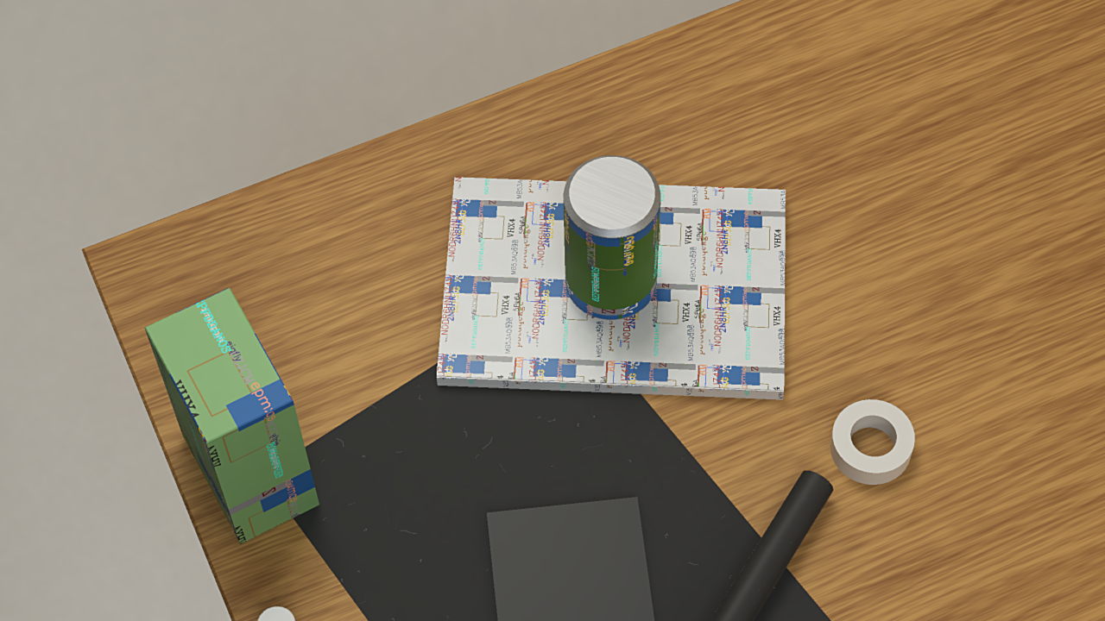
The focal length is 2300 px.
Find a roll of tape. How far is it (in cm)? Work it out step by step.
Position in the image: (881, 421)
Opposite edges: (864, 483), (880, 400)
Size in the image = sqrt((880 - 864)**2 + (483 - 400)**2) = 85 px
Actual size ~ 6.1 cm
Depth = focal length * actual size / size in the image = 2300 * 6.1 / 85 = 165.1 cm
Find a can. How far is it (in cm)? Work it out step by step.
Position in the image: (611, 236)
Opposite edges: (565, 237), (658, 237)
Size in the image = 658 - 565 = 93 px
Actual size ~ 6.4 cm
Depth = focal length * actual size / size in the image = 2300 * 6.4 / 93 = 158.3 cm
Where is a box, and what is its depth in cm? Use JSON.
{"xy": [234, 414], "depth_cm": 144.8}
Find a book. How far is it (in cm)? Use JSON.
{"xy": [649, 351], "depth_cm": 163.2}
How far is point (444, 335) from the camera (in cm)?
164.1
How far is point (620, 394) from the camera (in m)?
1.630
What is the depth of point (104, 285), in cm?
168.1
